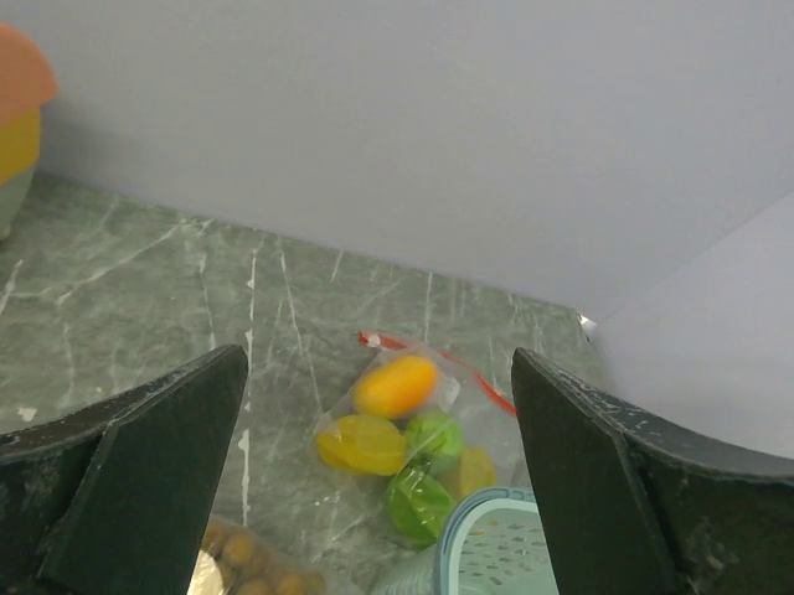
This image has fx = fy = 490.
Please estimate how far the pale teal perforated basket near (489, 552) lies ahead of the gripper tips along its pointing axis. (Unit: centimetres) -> 2.4 centimetres ahead.
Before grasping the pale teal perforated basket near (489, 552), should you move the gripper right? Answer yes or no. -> Yes.
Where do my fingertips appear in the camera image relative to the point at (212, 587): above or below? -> The fingertips appear above the point at (212, 587) in the camera image.
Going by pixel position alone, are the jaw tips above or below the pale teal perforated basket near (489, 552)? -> In the image, the jaw tips are above the pale teal perforated basket near (489, 552).
